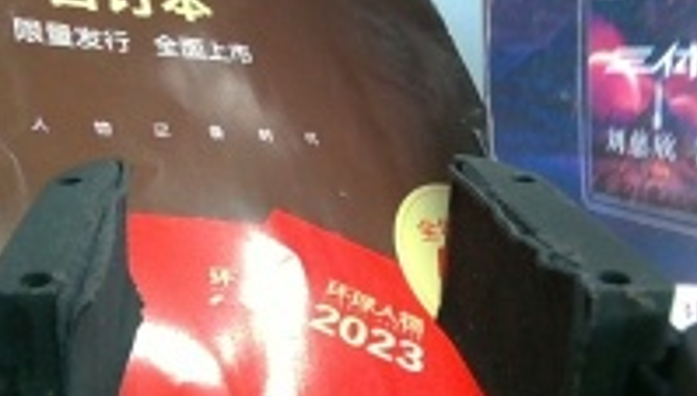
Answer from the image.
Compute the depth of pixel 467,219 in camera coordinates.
3.9 inches
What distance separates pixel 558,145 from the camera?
7.1 inches
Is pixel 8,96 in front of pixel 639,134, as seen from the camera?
yes
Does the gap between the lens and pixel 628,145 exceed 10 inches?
no
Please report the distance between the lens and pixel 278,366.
5.7 inches
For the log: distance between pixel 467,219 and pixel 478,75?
5.8 inches
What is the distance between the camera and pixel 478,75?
9.4 inches
